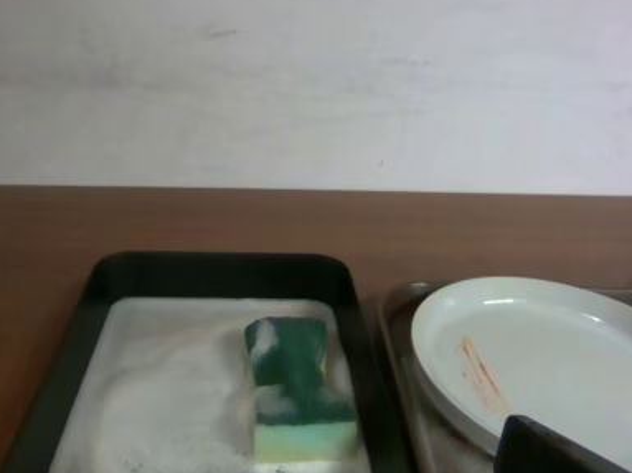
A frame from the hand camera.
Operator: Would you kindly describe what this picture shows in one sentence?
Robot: A green and yellow sponge sits in a black-rimmed tray of white suds, next to a white plate with reddish-orange smears resting on another tray, all on a brown surface in front of a pale wall.
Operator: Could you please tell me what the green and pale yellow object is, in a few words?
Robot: A soapy cleaning sponge
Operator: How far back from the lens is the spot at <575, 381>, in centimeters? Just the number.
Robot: 37.4
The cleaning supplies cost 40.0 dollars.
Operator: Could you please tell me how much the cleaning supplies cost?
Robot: The cleaning supplies cost 40.0 dollars.
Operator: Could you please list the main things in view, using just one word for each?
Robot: Sponge, suds, trays, plate, wall
